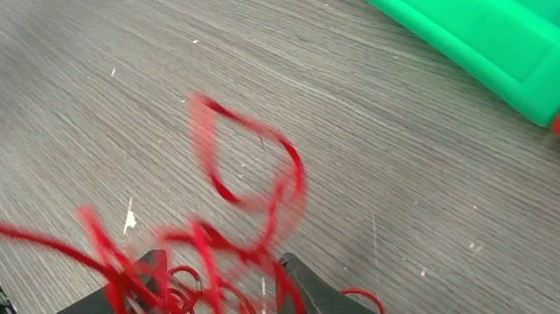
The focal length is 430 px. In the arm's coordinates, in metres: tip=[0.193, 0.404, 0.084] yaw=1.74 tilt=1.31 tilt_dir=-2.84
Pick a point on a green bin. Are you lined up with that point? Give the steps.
Green bin: pixel (507, 26)
Going straight down, the gripper lands at: (285, 299)
Offset right in the image ≈ 0.108 m
Offset up in the image ≈ 0.082 m
Image right, in the arm's axes = (cos(yaw), sin(yaw)) = (cos(1.74), sin(1.74)) = (-0.168, 0.986)
Image up, in the arm's axes = (-sin(yaw), cos(yaw)) = (-0.986, -0.168)
Move = offset right × image right + offset up × image up = 0.108 × (-0.168, 0.986) + 0.082 × (-0.986, -0.168) = (-0.099, 0.093) m
New position = tip + move = (0.193, 0.404) + (-0.099, 0.093) = (0.094, 0.497) m
Length of the move = √((-0.099)² + 0.093²) = 0.136 m
Lined up (within 0.02 m)? 0.136 ≥ 0.02, so no
